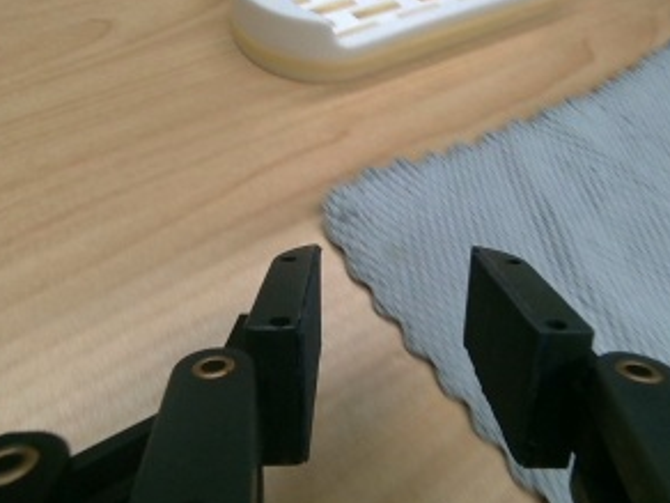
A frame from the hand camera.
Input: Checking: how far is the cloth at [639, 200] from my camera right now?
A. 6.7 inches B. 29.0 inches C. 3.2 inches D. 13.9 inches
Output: A
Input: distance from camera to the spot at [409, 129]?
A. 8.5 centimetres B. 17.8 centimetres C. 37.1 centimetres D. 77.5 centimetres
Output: B
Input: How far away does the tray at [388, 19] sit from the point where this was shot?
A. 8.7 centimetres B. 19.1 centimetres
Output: B
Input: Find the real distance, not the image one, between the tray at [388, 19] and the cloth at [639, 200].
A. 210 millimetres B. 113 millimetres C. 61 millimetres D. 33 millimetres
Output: B
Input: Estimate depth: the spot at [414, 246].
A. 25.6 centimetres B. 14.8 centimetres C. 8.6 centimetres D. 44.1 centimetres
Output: B
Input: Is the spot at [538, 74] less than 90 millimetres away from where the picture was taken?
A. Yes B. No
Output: B
